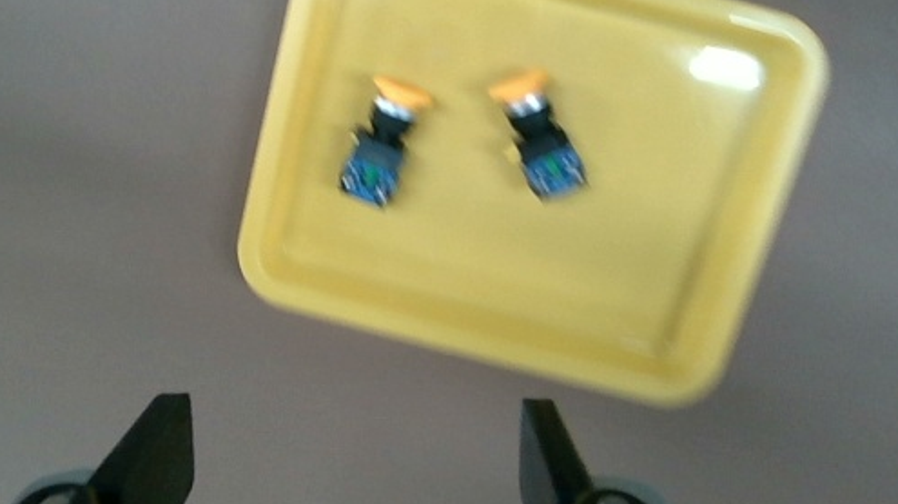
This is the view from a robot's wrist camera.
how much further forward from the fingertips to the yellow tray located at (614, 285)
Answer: 32 centimetres
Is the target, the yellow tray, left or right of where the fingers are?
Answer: right
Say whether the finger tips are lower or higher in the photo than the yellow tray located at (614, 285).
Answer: lower
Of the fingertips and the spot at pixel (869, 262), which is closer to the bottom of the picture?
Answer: the fingertips
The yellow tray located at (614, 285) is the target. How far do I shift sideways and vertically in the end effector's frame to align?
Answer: right 16 centimetres; down 6 centimetres
